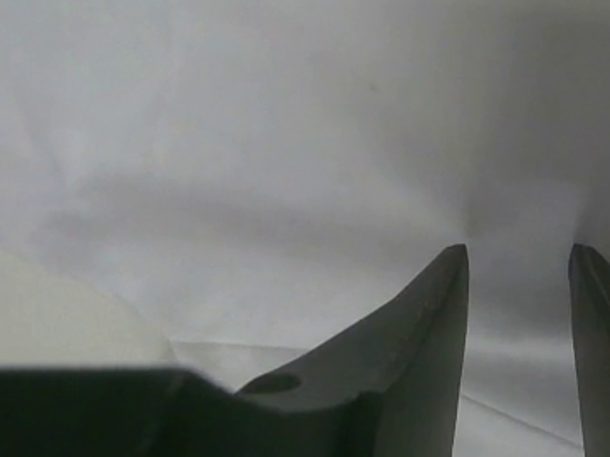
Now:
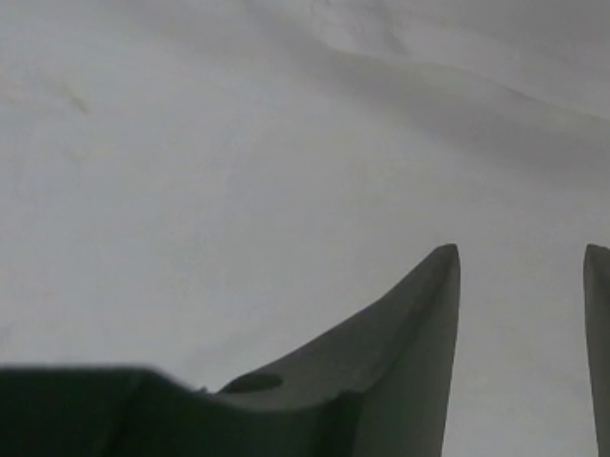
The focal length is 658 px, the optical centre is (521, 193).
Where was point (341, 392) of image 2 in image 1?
on the gripper
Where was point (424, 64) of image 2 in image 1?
out of view
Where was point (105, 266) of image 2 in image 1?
out of view
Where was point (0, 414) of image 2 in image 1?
on the gripper
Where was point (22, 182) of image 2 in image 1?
out of view
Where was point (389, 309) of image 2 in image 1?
on the gripper
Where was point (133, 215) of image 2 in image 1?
out of view
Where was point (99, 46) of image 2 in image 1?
out of view
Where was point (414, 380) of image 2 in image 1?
on the gripper
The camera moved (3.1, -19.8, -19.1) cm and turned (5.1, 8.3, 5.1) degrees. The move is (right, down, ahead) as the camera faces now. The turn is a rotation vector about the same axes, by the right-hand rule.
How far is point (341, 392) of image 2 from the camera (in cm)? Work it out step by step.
Match in image 1: it moves with the camera, so can't triangulate
Estimated depth ≈ 7.1 cm
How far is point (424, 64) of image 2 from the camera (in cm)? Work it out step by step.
Match in image 1: out of view, so can't triangulate
Estimated depth ≈ 24.7 cm
